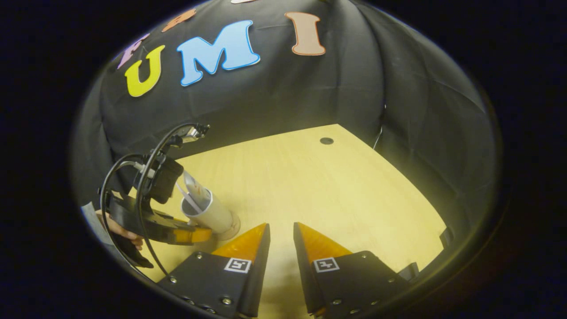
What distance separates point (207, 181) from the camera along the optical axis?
40.4 centimetres

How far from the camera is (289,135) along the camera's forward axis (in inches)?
23.57

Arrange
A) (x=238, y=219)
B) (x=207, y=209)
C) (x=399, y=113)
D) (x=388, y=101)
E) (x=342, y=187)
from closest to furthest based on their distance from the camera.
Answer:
(x=207, y=209) → (x=238, y=219) → (x=342, y=187) → (x=399, y=113) → (x=388, y=101)

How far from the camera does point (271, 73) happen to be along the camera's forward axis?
0.430 meters

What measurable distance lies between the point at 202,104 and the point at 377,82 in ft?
2.573

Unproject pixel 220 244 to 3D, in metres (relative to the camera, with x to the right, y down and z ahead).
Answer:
(-0.129, 0.186, 0.224)

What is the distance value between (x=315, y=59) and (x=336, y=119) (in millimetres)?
323

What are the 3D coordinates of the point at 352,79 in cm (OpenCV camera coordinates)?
(29.2, -40.6, 45.7)

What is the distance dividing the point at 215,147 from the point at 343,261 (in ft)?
2.169

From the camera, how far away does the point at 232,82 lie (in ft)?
1.427

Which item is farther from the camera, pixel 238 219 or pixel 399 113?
pixel 399 113

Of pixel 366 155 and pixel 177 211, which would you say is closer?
pixel 177 211

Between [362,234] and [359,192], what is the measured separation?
0.400ft

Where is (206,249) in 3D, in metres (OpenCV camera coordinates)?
(-0.161, 0.203, 0.212)

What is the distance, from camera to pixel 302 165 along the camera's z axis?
42.4cm

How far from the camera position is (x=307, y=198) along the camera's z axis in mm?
317

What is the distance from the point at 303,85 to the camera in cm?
47.7

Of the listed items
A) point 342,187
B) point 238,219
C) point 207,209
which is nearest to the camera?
point 207,209

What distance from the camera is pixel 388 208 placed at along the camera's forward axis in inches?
9.69

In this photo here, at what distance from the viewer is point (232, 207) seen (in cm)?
31.5

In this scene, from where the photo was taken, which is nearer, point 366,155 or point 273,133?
point 366,155

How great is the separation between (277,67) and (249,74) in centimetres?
11.0

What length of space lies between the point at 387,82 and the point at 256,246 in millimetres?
775
